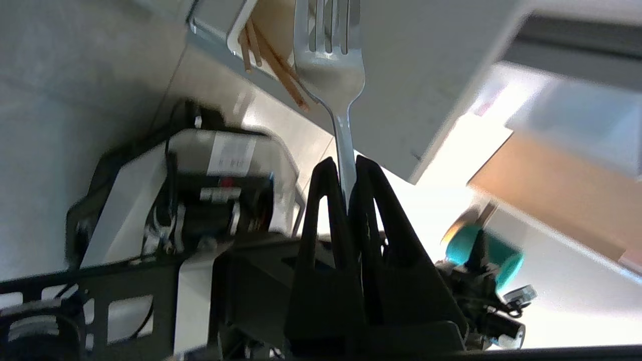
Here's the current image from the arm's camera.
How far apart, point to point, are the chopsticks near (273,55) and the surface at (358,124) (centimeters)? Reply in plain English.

Between the chopsticks near (273,55) and the surface at (358,124), the distance is 12.8 cm.

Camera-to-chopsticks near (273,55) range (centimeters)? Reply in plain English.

The estimated depth of the chopsticks near (273,55) from the camera is 34.8 cm.

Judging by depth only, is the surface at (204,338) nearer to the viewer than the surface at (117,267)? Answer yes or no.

no

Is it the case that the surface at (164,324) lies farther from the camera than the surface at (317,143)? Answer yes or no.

no

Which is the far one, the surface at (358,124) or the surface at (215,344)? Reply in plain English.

Checking the surface at (358,124) against the surface at (215,344), the farther from the camera turns out to be the surface at (215,344).

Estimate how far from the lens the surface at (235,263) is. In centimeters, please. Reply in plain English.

Looking through the camera, the surface at (235,263) is about 51.9 cm away.

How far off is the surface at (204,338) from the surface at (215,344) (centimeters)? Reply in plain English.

Going straight from the surface at (215,344) to the surface at (204,338) covers 3.2 cm.

